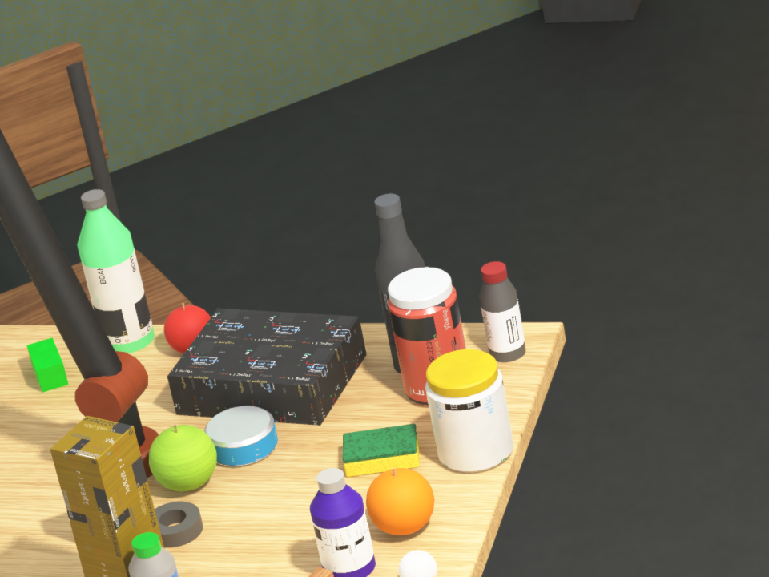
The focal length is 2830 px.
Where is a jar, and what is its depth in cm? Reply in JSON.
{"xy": [423, 324], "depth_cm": 332.1}
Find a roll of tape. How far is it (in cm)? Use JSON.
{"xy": [181, 530], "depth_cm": 321.7}
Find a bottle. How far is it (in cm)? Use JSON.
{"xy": [501, 314], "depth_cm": 340.8}
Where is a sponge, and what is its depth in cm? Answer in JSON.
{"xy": [380, 449], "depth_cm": 327.7}
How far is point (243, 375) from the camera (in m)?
3.407
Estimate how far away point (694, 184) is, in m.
5.617
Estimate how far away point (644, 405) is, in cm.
497.4
